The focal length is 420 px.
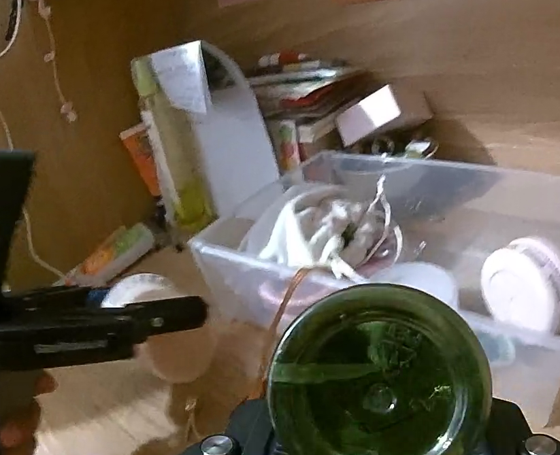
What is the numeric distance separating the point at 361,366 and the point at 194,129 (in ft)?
1.457

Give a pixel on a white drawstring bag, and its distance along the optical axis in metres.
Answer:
[307,230], 0.281 metres

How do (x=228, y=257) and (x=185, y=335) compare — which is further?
(x=228, y=257)

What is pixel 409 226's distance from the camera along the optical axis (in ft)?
1.193

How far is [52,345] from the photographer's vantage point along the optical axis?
16.5 cm

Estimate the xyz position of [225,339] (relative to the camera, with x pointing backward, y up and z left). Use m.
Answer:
(-0.317, -0.085, 0.044)

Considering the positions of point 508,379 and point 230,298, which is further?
point 230,298

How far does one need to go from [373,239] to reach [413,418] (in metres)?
0.226

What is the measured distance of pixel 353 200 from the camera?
31.2 centimetres

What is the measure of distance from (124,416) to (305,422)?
0.249m

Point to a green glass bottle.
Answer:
[379, 390]

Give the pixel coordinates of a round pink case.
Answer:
[528, 283]

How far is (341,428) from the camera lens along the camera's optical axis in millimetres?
80

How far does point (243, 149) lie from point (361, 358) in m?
0.380

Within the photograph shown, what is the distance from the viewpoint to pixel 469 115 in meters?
0.393

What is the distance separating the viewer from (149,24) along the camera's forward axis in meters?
0.533

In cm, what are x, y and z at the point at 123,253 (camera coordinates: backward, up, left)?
(-47.0, -2.7, 18.5)

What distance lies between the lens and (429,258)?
325mm

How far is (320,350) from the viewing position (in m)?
0.084

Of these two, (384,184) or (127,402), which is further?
(384,184)
